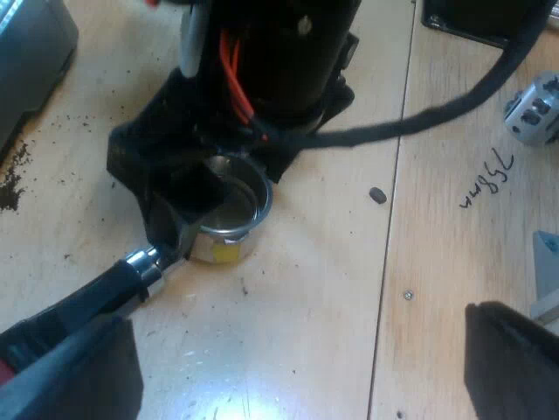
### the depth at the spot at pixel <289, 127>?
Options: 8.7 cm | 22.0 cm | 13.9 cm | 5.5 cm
22.0 cm

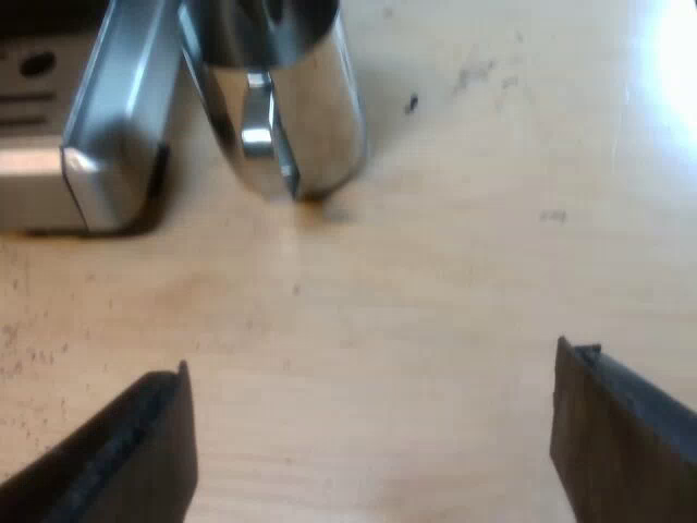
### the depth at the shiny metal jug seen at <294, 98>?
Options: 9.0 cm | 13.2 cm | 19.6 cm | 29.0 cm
29.0 cm

